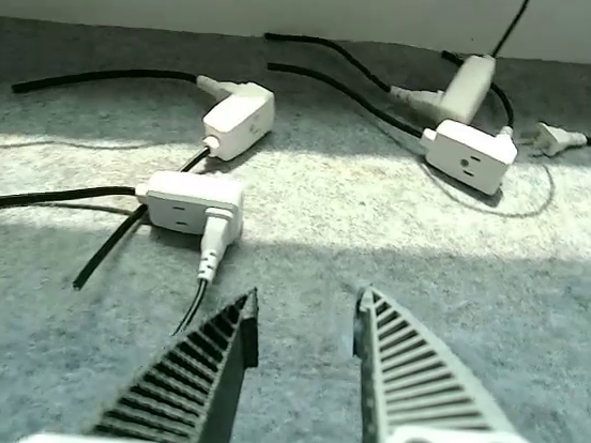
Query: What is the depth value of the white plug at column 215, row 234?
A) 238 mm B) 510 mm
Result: A)
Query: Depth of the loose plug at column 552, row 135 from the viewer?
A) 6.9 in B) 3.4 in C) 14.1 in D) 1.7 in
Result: C)
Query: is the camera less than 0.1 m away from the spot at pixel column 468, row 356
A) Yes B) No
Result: B)
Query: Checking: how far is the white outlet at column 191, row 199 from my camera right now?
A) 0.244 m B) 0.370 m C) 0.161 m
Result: A)
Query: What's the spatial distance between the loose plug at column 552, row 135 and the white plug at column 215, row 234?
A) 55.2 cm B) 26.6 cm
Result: B)
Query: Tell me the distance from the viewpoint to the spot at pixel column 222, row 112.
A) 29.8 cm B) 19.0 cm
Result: A)
